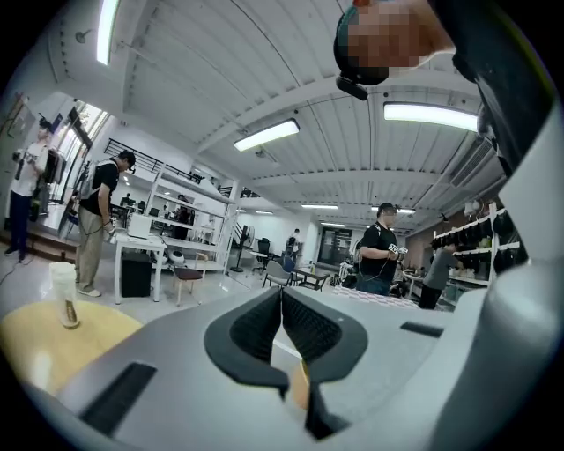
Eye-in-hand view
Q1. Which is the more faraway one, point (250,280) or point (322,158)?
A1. point (250,280)

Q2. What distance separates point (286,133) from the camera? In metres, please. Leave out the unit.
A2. 1.60

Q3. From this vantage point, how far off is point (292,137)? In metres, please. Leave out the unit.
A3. 2.15

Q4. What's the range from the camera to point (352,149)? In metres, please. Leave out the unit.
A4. 2.06

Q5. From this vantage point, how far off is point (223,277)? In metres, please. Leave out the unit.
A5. 2.87

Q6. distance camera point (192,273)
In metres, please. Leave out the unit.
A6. 1.62

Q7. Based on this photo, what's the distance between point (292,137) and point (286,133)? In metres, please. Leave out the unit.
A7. 0.65

